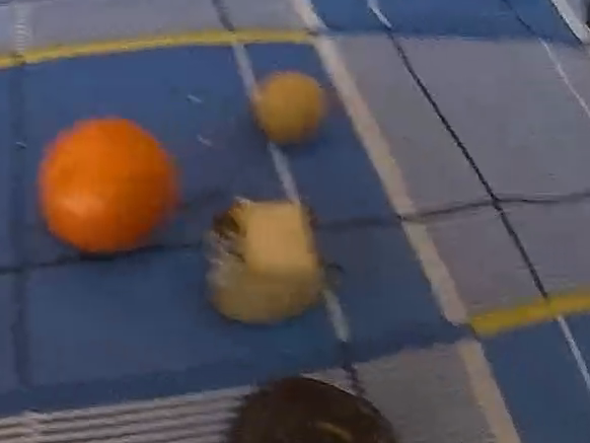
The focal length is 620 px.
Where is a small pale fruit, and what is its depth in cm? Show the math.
Location: (289, 104)
Edge pixels: (253, 108), (324, 108)
Size in the image = 324 − 253 = 71 px
Actual size ≈ 2.6 cm
Depth = focal length × actual size / size in the image = 620 × 2.6 / 71 = 22.7 cm
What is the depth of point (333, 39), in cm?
26.7
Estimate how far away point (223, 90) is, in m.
0.244
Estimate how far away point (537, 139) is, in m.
0.243
